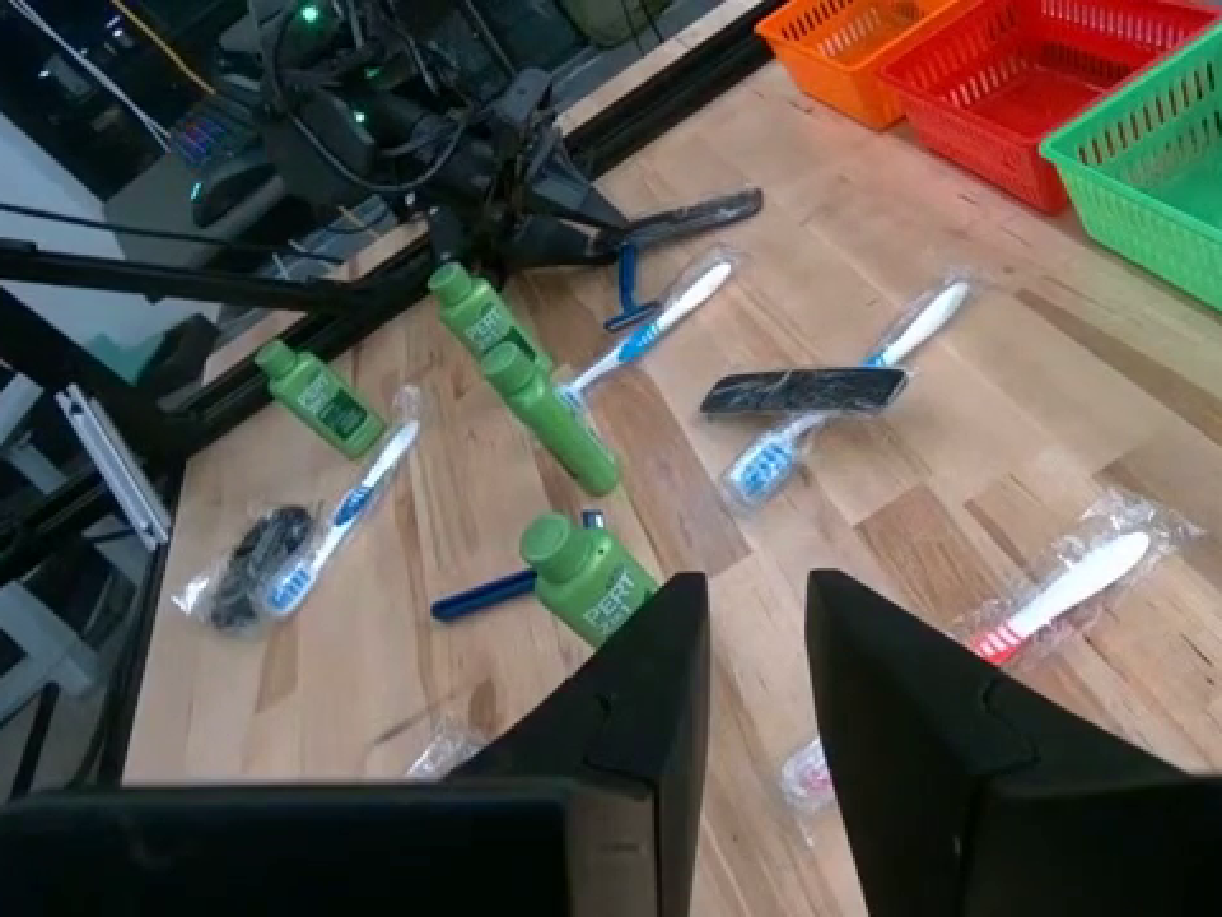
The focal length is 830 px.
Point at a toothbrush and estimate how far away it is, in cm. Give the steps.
Location: (294, 584)
Endpoints: (271, 613), (419, 428)
Size in pixels = sqrt((419 - 271)**2 + (613 - 428)**2) = 237 px
Actual size ~ 15.6 cm
Depth = focal length * actual size / size in pixels = 830 * 15.6 / 237 = 54.6 cm
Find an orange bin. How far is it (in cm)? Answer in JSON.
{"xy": [836, 72], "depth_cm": 55.5}
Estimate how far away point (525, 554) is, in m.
0.310
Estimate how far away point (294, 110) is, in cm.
52.2
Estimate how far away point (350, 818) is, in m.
0.034
